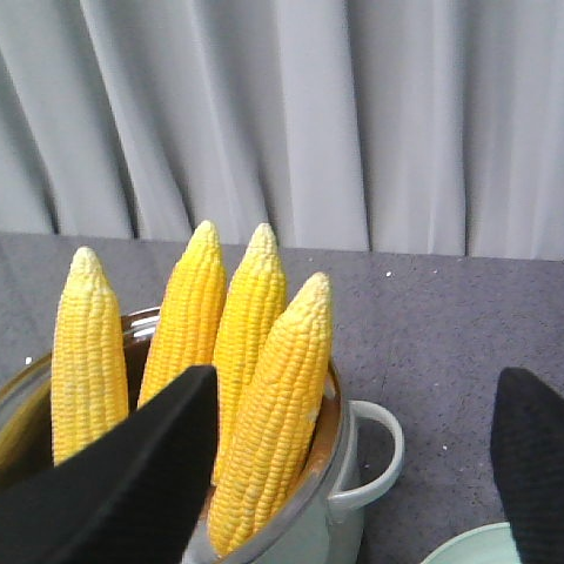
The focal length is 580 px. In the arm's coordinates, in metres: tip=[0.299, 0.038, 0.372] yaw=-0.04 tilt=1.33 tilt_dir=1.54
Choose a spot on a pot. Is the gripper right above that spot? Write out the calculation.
Pot: pixel (317, 528)
Spot straight below the gripper: below the picture
Gap right in the picture: about -0.029 m
Gap up in the picture: about 0.099 m
Picture right, in the arm's axes = (cos(yaw), sin(yaw)) = (cos(-0.04), sin(-0.04)) = (0.999, -0.040)
Picture up, in the arm's axes = (-sin(yaw), cos(yaw)) = (0.040, 0.999)
Move = gap right * picture right + gap up * picture up = -0.029 * (0.999, -0.040) + 0.099 * (0.040, 0.999) = (-0.025, 0.100) m
New position = tip + move = (0.299, 0.038) + (-0.025, 0.100) = (0.274, 0.138) m
Length of the move = sqrt((-0.025)^2 + 0.100^2) = 0.103 m
Lined up (within 0.02 m)? 0.103 >= 0.02, so no
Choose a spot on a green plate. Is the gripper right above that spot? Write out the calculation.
Green plate: pixel (484, 545)
Spot straight below the gripper: below the picture
Gap right in the picture: about 0.073 m
Gap up in the picture: about 0.133 m
Picture right, in the arm's axes = (cos(yaw), sin(yaw)) = (cos(-0.04), sin(-0.04)) = (0.999, -0.040)
Picture up, in the arm's axes = (-sin(yaw), cos(yaw)) = (0.040, 0.999)
Move = gap right * picture right + gap up * picture up = 0.073 * (0.999, -0.040) + 0.133 * (0.040, 0.999) = (0.078, 0.130) m
New position = tip + move = (0.299, 0.038) + (0.078, 0.130) = (0.377, 0.168) m
Length of the move = sqrt(0.078^2 + 0.130^2) = 0.152 m
Lined up (within 0.02 m)? 0.152 >= 0.02, so no
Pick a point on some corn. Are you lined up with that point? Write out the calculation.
Corn: pixel (281, 402)
Spot straight below the gripper: below the picture
Gap right in the picture: about -0.050 m
Gap up in the picture: about 0.152 m
Picture right, in the arm's axes = (cos(yaw), sin(yaw)) = (cos(-0.04), sin(-0.04)) = (0.999, -0.040)
Picture up, in the arm's axes = (-sin(yaw), cos(yaw)) = (0.040, 0.999)
Move = gap right * picture right + gap up * picture up = -0.050 * (0.999, -0.040) + 0.152 * (0.040, 0.999) = (-0.044, 0.154) m
New position = tip + move = (0.299, 0.038) + (-0.044, 0.154) = (0.255, 0.192) m
Length of the move = sqrt((-0.044)^2 + 0.154^2) = 0.160 m
Lined up (within 0.02 m)? 0.160 >= 0.02, so no
